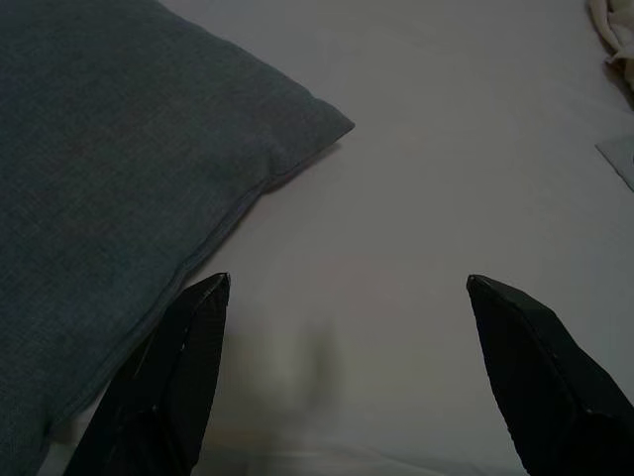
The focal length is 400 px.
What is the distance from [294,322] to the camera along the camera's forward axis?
0.973 feet

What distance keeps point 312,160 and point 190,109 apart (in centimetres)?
13.4

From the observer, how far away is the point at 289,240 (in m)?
0.329

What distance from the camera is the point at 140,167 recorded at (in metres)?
0.242

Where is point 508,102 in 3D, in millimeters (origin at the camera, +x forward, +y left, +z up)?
(474, -227, 152)

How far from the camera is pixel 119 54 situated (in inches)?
10.05

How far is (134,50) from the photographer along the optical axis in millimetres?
262

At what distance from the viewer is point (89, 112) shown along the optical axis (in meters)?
0.232

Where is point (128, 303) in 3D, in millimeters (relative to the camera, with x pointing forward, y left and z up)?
(225, 106, -41)

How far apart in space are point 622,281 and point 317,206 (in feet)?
0.962

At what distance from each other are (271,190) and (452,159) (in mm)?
190

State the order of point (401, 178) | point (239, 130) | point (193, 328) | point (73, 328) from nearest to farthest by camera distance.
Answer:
point (193, 328) < point (73, 328) < point (239, 130) < point (401, 178)

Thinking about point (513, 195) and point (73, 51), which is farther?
point (513, 195)

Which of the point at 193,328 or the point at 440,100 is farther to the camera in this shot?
the point at 440,100

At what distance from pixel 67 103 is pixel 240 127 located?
0.332 feet

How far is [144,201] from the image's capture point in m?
0.238

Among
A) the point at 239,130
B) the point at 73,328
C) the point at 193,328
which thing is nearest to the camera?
the point at 193,328

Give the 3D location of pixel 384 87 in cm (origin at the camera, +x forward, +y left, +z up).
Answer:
(44.7, -7.6, 16.0)

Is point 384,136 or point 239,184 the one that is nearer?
point 239,184

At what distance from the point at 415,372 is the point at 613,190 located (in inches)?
12.54

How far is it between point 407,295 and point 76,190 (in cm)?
24.0

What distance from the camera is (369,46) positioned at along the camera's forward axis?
48.4cm

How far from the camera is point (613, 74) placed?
0.540 m
